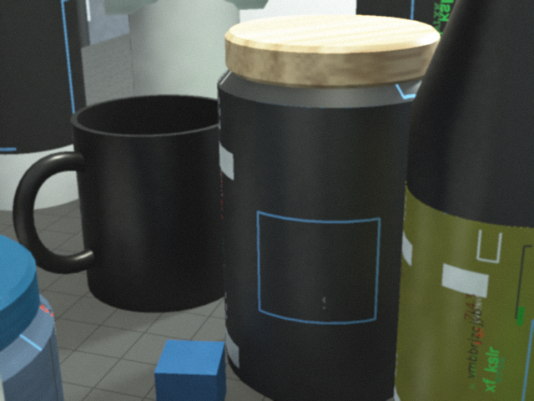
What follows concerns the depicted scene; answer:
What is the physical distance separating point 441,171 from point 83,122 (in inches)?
9.88

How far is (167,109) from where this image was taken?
443 mm

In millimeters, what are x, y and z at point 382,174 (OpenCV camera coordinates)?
(41, -9, 277)

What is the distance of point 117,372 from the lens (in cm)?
34.6

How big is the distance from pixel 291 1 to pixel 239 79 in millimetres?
951

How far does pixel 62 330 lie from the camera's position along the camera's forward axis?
38.1 cm

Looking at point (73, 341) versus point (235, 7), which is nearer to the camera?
point (73, 341)

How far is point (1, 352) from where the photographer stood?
0.693 ft

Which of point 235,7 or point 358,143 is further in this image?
point 235,7

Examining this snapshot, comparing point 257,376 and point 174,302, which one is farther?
point 174,302

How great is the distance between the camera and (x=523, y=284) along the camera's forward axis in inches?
8.14

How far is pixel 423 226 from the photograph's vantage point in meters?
0.220

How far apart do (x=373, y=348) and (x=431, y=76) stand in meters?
0.128

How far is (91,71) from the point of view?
97.5 centimetres

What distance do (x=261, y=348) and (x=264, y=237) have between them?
1.94 inches

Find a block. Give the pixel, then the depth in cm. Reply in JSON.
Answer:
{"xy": [191, 372], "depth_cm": 30.2}

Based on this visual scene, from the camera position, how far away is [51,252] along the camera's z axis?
0.389 metres

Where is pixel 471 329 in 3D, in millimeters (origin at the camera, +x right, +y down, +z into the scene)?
(57, 36, 216)
